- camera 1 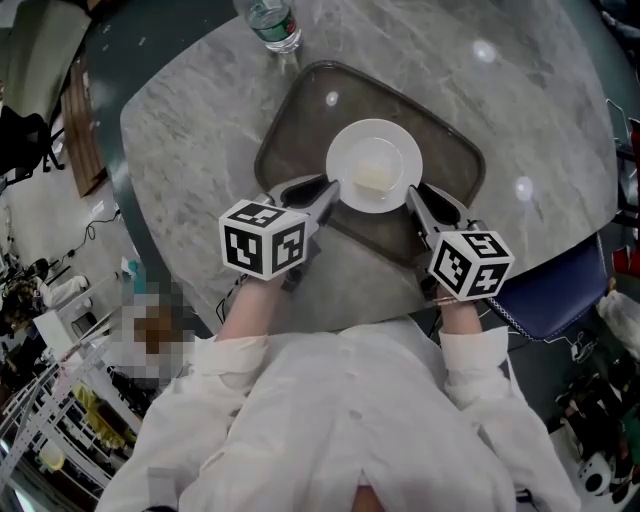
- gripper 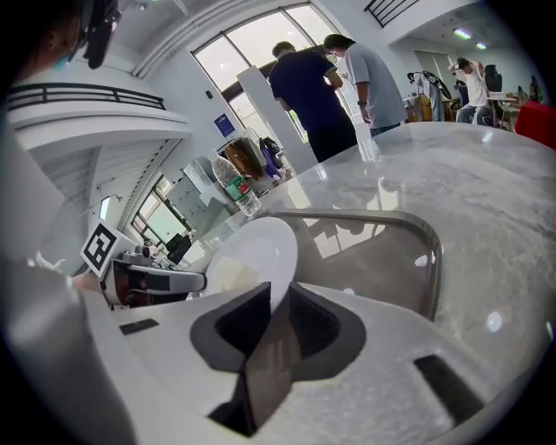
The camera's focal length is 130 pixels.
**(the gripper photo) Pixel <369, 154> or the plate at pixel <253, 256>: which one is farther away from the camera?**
Pixel <369, 154> is the farther one.

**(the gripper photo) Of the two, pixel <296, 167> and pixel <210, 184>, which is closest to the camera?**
It's pixel <296, 167>.

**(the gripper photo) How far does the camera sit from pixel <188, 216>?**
The camera is 295.9 cm from pixel <188, 216>.

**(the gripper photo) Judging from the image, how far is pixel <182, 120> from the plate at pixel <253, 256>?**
Roughly 365.9 cm.

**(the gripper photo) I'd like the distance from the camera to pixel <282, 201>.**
Somewhere near 35.7 cm.

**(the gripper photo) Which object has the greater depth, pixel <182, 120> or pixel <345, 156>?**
Pixel <182, 120>.

